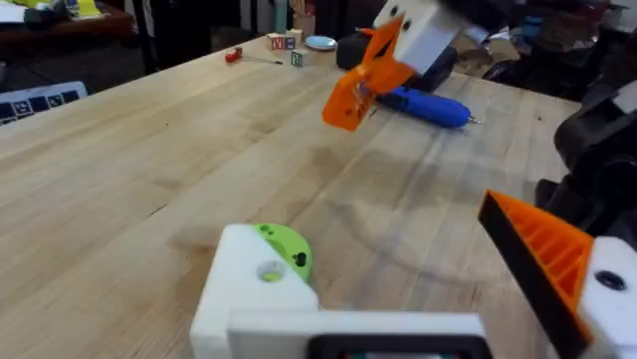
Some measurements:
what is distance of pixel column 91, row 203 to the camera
16.1 in
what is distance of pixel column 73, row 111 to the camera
22.6 in
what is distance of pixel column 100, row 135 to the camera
20.7 in
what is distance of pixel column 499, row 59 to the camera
58.0 in
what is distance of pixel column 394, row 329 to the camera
3.4 in
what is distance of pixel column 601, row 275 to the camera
4.4 in
